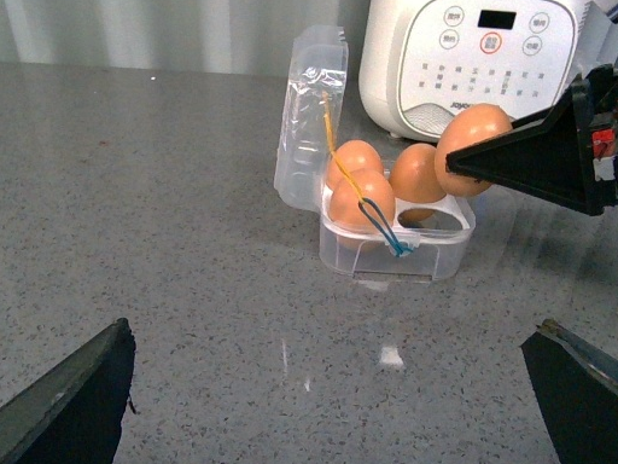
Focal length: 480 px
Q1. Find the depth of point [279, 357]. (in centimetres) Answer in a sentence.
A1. From the viewpoint of this photo, point [279, 357] is 25.4 cm away.

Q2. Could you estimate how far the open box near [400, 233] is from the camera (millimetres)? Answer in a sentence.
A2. From the viewpoint of this photo, the open box near [400, 233] is 299 mm away.

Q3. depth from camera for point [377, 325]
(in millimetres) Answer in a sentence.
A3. Point [377, 325] is at a depth of 280 mm.

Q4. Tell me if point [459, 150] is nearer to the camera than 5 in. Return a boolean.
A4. false

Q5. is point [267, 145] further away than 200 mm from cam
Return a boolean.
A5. true

